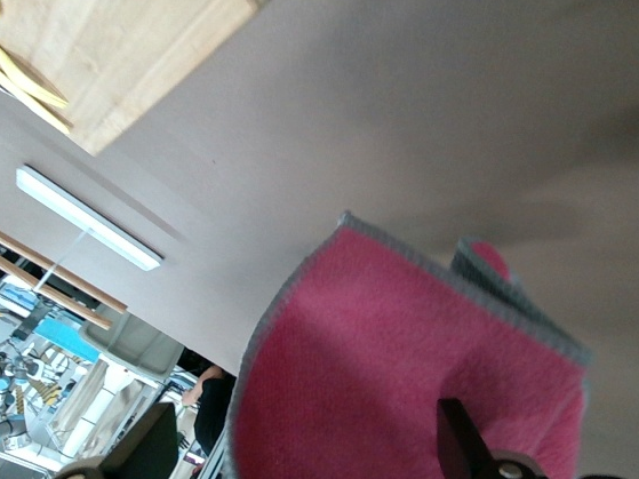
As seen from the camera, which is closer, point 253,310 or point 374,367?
point 374,367

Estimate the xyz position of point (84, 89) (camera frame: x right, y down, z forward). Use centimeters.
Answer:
(-19.3, -12.3, 37.0)

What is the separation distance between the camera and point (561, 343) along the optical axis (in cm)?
14.7

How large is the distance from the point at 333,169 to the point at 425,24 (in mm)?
144

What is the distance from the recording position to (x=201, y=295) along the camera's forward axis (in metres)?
0.813

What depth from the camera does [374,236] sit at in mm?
177

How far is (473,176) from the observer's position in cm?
28.1

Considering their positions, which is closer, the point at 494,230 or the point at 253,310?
the point at 494,230

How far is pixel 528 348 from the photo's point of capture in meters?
0.150

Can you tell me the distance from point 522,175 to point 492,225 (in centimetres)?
5.7

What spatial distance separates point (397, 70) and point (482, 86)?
47 millimetres

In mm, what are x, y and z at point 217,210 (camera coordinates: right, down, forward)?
(-112, -31, 494)

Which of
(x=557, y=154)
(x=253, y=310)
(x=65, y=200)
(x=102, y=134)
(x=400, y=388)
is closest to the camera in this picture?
(x=400, y=388)

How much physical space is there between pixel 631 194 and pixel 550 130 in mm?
61

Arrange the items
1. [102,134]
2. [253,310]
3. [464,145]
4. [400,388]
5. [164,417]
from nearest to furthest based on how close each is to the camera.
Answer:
[164,417] → [400,388] → [464,145] → [102,134] → [253,310]

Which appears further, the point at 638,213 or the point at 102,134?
the point at 102,134

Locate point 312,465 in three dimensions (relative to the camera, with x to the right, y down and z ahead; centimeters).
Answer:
(-0.2, 8.2, 15.8)

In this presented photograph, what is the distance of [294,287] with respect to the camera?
0.588 feet

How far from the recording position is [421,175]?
30.2cm

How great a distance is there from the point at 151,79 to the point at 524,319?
11.53 inches

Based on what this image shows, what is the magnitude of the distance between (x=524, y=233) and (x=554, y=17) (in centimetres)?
15.5

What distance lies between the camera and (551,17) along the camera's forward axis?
7.29 inches

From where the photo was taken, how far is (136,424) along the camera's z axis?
0.434 ft
